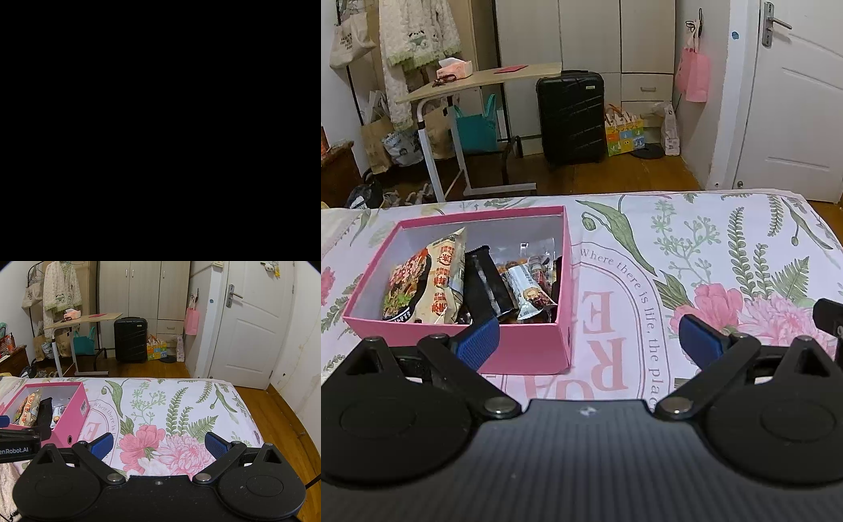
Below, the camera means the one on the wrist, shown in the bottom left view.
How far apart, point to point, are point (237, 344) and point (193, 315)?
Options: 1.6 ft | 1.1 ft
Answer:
1.6 ft
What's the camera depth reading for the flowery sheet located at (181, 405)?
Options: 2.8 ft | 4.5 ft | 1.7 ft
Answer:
1.7 ft
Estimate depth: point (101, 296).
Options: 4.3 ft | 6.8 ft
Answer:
4.3 ft
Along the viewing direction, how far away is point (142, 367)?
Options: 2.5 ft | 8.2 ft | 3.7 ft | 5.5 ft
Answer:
5.5 ft
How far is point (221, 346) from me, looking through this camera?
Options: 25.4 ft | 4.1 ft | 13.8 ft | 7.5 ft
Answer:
4.1 ft
